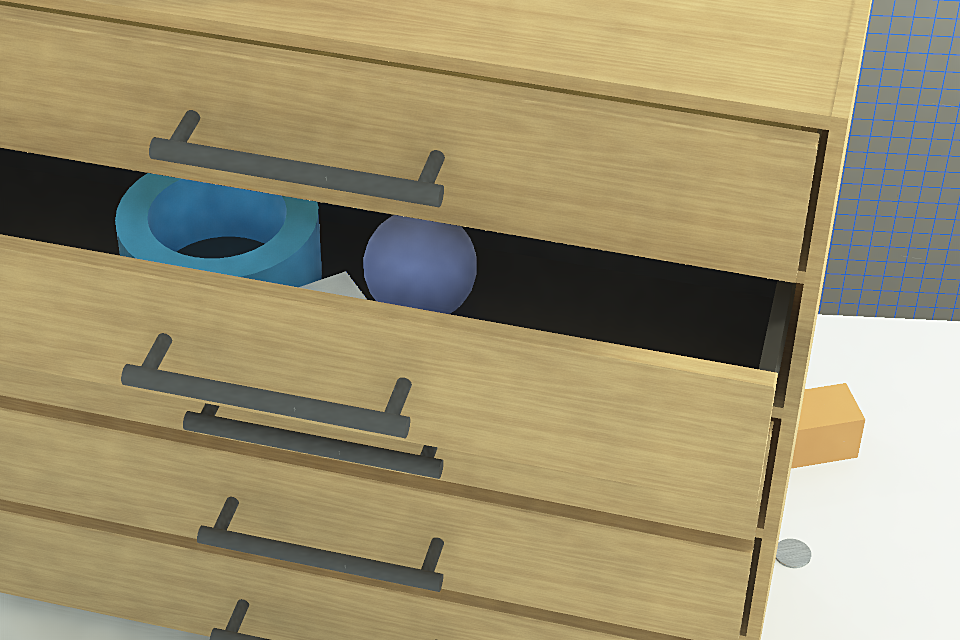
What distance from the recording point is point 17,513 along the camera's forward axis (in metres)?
1.262

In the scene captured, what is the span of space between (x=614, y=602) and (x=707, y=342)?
0.601 feet

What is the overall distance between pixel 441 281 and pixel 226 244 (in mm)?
154

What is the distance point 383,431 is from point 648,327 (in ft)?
0.628

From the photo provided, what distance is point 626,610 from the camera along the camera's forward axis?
46.32 inches

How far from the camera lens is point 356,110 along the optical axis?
97.7cm

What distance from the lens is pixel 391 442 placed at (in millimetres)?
1130

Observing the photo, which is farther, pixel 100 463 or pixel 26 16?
pixel 100 463

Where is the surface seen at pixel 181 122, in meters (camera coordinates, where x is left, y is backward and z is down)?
(0.150, -0.996, -0.099)

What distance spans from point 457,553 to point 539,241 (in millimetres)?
196

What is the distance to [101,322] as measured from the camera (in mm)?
1028

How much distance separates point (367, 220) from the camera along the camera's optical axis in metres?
1.152

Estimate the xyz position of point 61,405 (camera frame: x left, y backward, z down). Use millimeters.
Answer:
(249, -1180, 51)

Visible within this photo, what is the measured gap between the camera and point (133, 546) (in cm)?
125.3

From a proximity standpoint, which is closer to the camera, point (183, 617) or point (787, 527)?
point (183, 617)

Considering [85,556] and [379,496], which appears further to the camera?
[85,556]

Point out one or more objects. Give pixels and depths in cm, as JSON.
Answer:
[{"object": "ball", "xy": [420, 264], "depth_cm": 105.4}]

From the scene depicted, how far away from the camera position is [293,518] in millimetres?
1196
